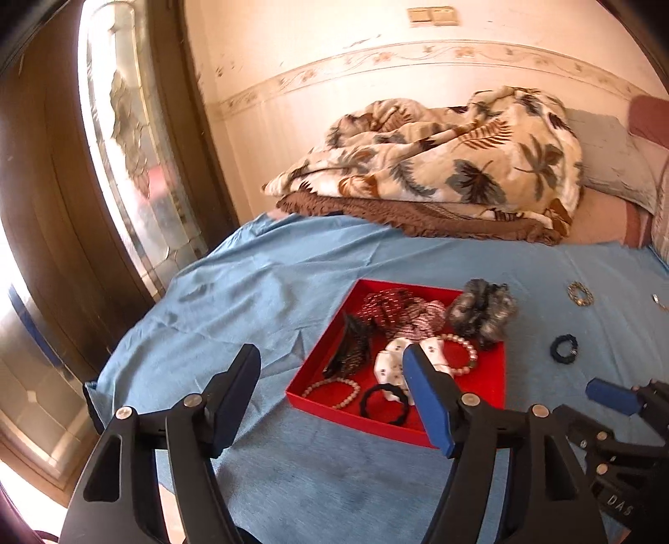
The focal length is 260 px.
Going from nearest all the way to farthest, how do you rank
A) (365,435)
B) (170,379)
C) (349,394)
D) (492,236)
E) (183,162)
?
(365,435), (349,394), (170,379), (492,236), (183,162)

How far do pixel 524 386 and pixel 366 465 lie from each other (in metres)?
0.214

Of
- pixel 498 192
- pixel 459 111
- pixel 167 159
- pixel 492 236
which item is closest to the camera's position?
pixel 498 192

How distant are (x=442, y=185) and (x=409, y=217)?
0.126 m

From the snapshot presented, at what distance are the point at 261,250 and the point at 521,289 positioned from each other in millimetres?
611

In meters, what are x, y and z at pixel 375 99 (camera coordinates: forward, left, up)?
(0.743, -0.153, 0.646)

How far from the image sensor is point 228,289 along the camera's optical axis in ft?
1.704

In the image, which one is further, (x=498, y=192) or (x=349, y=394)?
(x=498, y=192)

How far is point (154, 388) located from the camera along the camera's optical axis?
1.058ft

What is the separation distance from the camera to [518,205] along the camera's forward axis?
1.538 feet

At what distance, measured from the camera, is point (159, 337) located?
1.384ft

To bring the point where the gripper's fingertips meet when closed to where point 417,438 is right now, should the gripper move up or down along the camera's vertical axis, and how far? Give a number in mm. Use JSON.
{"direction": "down", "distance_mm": 118}

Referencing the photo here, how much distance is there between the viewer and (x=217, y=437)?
6.5 cm

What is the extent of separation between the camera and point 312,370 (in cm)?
30.9

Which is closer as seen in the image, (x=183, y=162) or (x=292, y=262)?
(x=292, y=262)

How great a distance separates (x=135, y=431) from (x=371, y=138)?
855mm

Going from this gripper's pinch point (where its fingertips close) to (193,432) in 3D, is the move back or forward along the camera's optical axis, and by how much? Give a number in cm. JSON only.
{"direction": "back", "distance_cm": 7.2}

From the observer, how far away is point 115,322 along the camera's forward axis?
663 mm

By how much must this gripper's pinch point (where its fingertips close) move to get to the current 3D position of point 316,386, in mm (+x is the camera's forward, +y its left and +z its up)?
(170, 20, -96)

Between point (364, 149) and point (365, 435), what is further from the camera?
point (364, 149)

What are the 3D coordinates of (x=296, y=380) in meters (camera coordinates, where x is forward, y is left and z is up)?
(0.283, 0.042, -0.116)

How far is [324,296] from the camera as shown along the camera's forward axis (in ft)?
1.517

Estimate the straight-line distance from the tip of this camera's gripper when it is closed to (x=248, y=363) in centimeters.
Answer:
4.5

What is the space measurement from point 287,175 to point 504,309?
0.749 m

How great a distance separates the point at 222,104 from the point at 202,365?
3.938 ft

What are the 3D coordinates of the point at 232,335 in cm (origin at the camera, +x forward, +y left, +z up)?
(40.9, 17.1, -9.2)

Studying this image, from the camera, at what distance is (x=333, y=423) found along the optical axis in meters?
0.257
